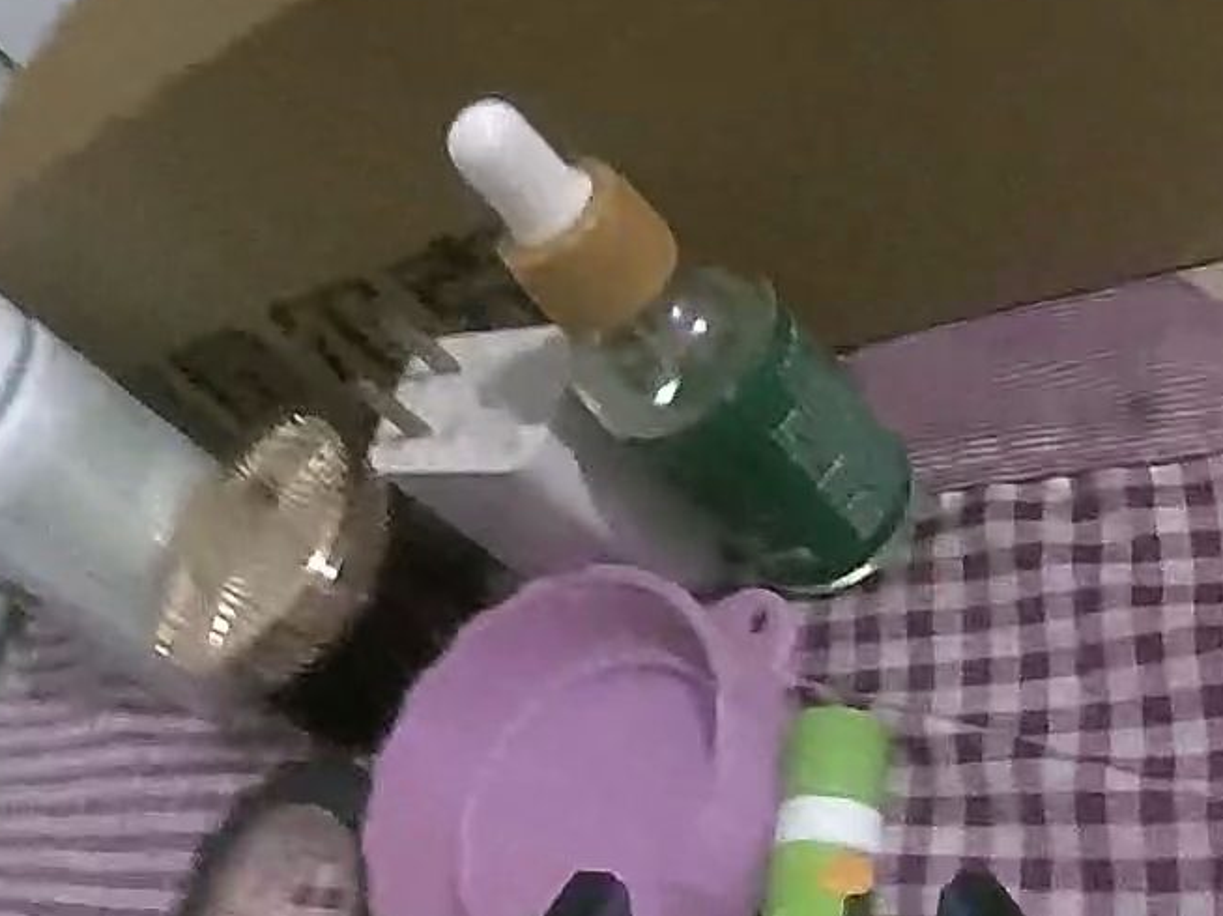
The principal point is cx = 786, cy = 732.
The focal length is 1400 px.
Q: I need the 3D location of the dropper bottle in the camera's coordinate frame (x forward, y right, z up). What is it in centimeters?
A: (20.2, -1.3, 3.2)
